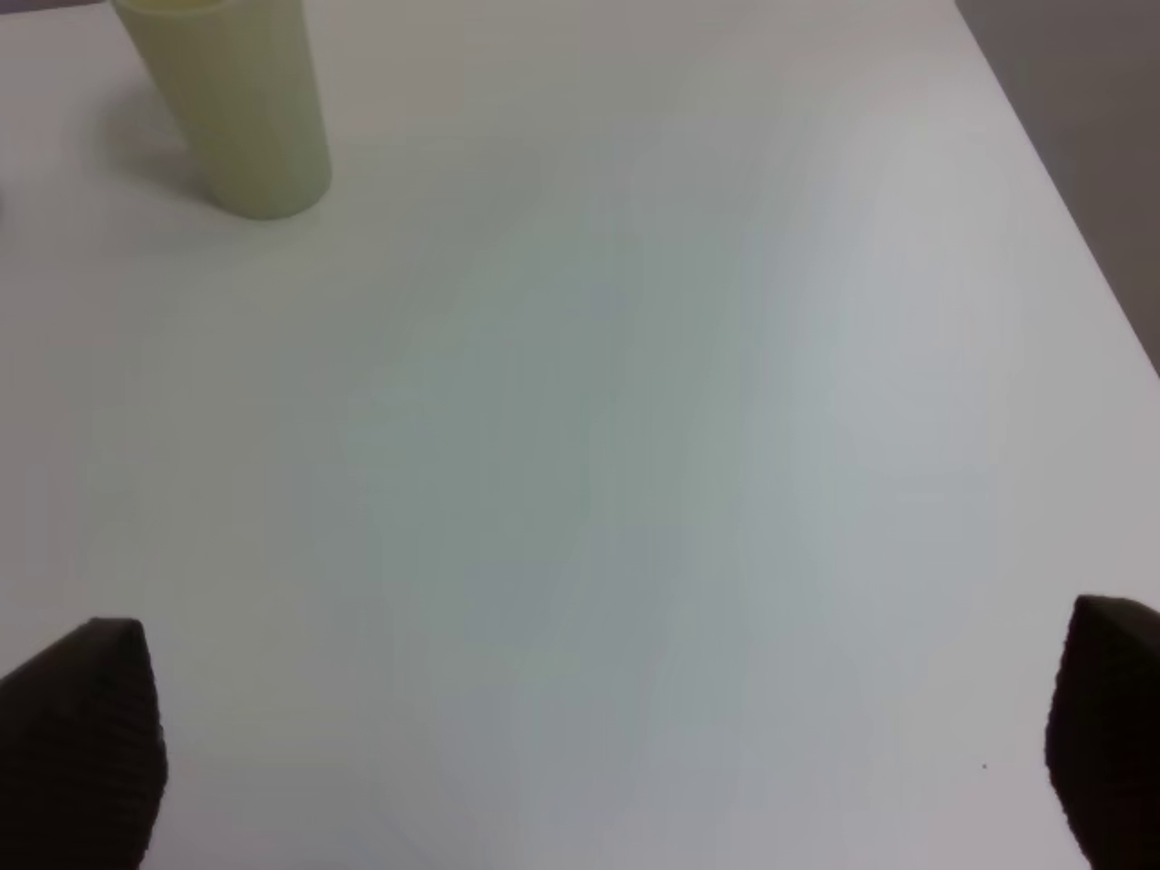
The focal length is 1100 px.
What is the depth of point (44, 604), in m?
0.377
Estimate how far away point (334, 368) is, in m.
0.445
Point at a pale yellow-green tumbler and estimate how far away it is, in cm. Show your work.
Location: (227, 62)
Opposite edges: (172, 113), (316, 86)
Span in the image = sqrt((316 - 172)^2 + (113 - 86)^2) = 147 px
Physical span: about 5.9 cm
Depth = focal length * physical span / span in the image = 1100 * 5.9 / 147 = 44.1 cm
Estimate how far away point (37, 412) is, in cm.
42.7
